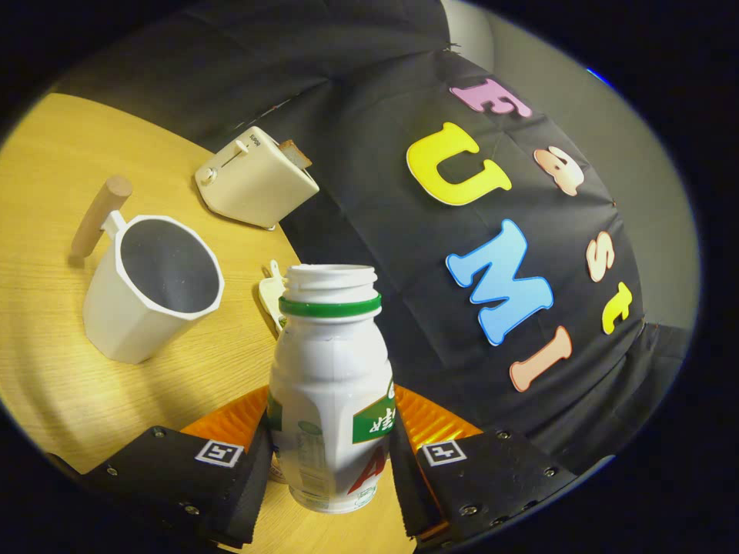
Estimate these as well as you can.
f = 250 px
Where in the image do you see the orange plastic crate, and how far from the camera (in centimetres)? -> I can't find the orange plastic crate in this picture.
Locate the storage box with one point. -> The camera can't see the storage box from here.
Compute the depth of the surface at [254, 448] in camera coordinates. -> Around 6.8 centimetres.
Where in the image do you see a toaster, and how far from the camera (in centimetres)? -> [255, 178], 39.4 centimetres
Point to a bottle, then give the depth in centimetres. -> [330, 385], 8.3 centimetres
